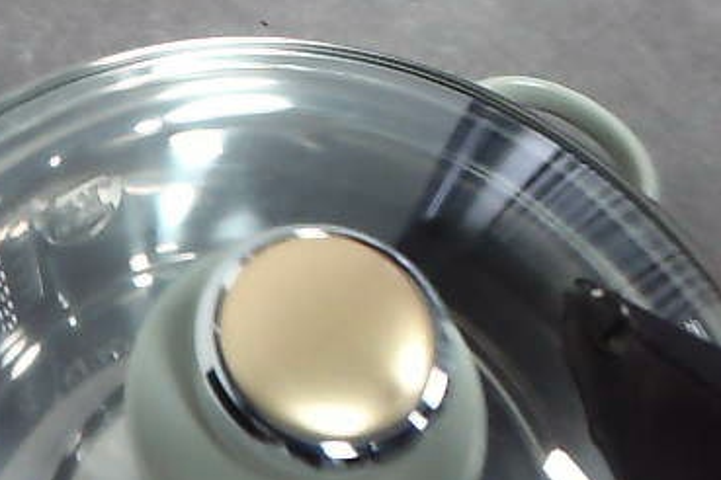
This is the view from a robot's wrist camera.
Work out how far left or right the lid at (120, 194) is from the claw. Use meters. 0.044 m to the left
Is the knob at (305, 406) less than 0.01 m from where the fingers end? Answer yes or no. no
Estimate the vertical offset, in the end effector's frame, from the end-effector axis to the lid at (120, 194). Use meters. 0.038 m down
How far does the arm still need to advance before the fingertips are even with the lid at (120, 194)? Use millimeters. 128 mm
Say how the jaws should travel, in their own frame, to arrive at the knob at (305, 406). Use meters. 0.006 m to the right, 0.026 m down, 0.012 m forward
